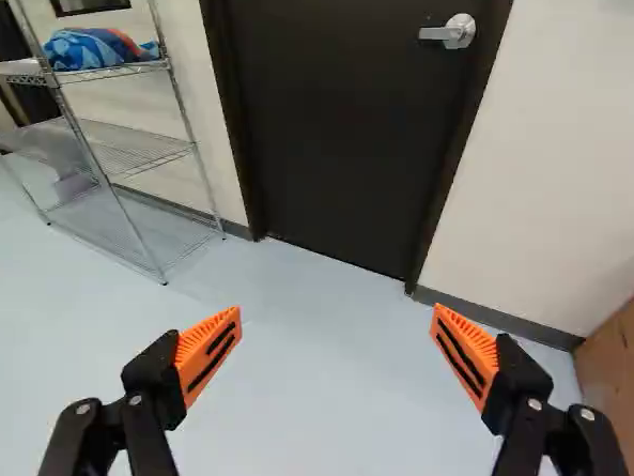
<question>is the surface at [319, 108] more distant from the lens than the floor near [299, 414]</question>
<answer>Yes.</answer>
<question>Guess how far the surface at [264, 325] is from the lens. Report lengths in m.</question>
<answer>~1.101 metres.</answer>
<question>I want to know how far the surface at [474, 444] is from the camera. Report lengths in m.</question>
<answer>~0.736 metres.</answer>
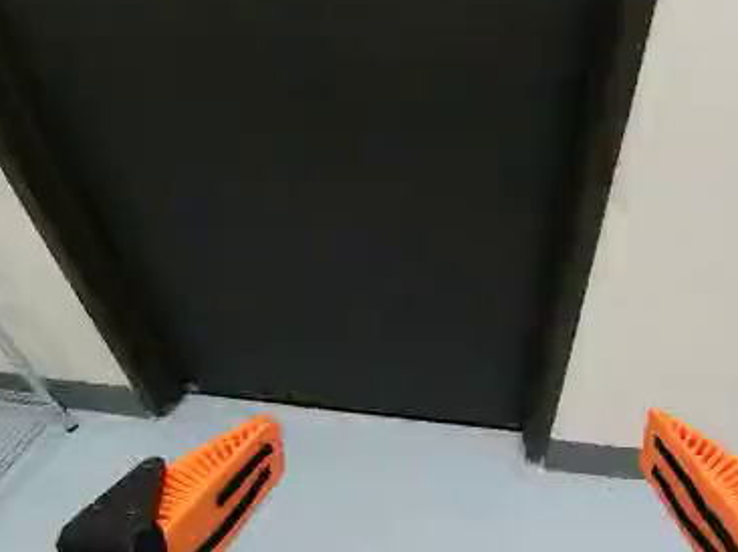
<question>is the dark door near [293, 135] more distant from the lens than the surface at [432, 486]</question>
<answer>No.</answer>
<question>Guess how far the surface at [35, 206] is from the lens. Report lengths in m.</question>
<answer>~0.906 metres.</answer>
<question>I want to know how far the surface at [43, 357] is from the camera. Report lengths in m.</question>
<answer>~1.271 metres.</answer>
